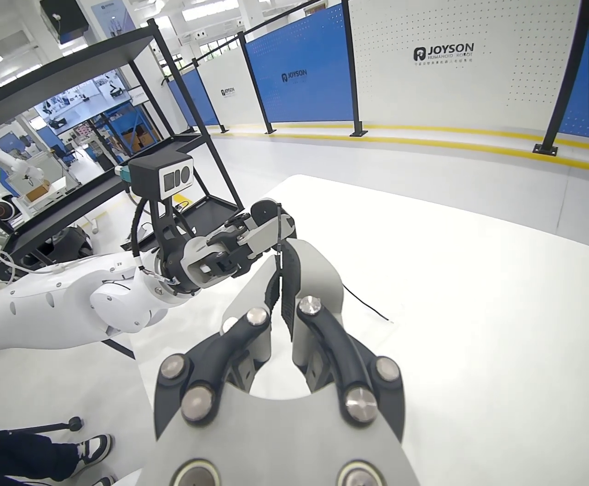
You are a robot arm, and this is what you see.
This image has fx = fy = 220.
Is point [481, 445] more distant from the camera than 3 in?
yes
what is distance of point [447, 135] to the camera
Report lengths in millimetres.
Around 1827 mm.
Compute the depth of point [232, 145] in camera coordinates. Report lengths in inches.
About 135.4 in from the camera.
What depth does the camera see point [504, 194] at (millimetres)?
About 1229 mm.
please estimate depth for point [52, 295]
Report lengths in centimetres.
Point [52, 295] sits about 24.2 cm away.
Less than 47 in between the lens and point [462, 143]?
no
